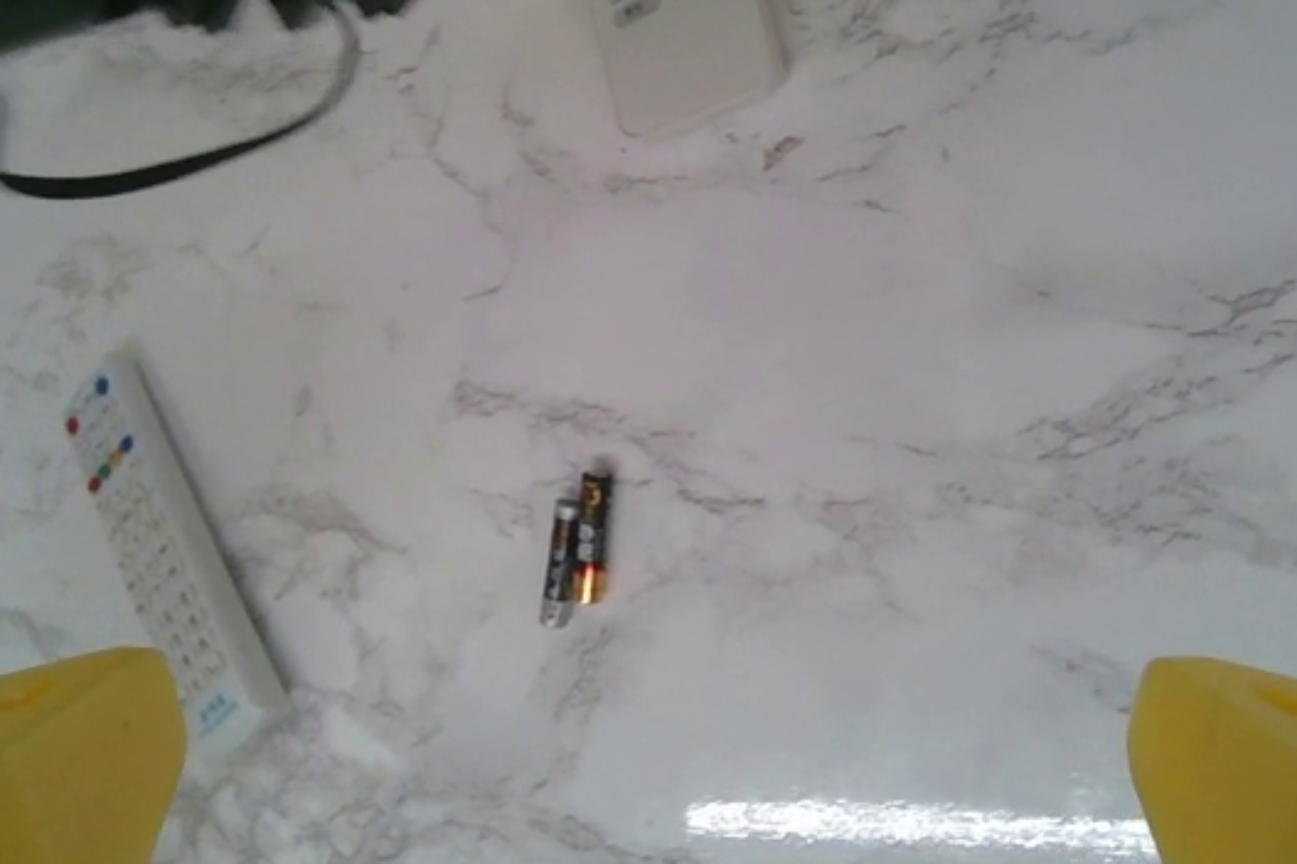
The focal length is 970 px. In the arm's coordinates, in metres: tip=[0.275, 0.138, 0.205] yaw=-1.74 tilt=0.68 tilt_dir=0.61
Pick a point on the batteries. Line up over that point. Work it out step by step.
Batteries: at (579, 542)
Spot straight below the gripper: (1014, 483)
Gap right in the image ≈ -0.134 m
Gap up in the image ≈ -0.027 m
Image right, in the arm's axes = (cos(yaw), sin(yaw)) = (cos(-1.74), sin(-1.74)) = (-0.168, -0.986)
Image up, in the arm's axes = (-sin(yaw), cos(yaw)) = (0.986, -0.168)
Move = gap right × image right + gap up × image up = -0.134 × (-0.168, -0.986) + (-0.027) × (0.986, -0.168) = (-0.004, 0.137) m
New position = tip + move = (0.275, 0.138) + (-0.004, 0.137) = (0.271, 0.275) m
Distance to move = √((-0.004)² + 0.137²) = 0.137 m
Lined up before moving (within 0.02 m)? 0.137 ≥ 0.02, so no
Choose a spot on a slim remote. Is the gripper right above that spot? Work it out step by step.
Slim remote: at (158, 555)
Spot straight below the gripper: (1014, 483)
Gap right in the image ≈ -0.342 m
Gap up in the image ≈ -0.049 m
Image right, in the arm's axes = (cos(yaw), sin(yaw)) = (cos(-1.74), sin(-1.74)) = (-0.168, -0.986)
Image up, in the arm's axes = (-sin(yaw), cos(yaw)) = (0.986, -0.168)
Move = gap right × image right + gap up × image up = -0.342 × (-0.168, -0.986) + (-0.049) × (0.986, -0.168) = (0.009, 0.345) m
New position = tip + move = (0.275, 0.138) + (0.009, 0.345) = (0.284, 0.483) m
Distance to move = √(0.009² + 0.345²) = 0.345 m
Lined up (within 0.02 m)? 0.345 ≥ 0.02, so no
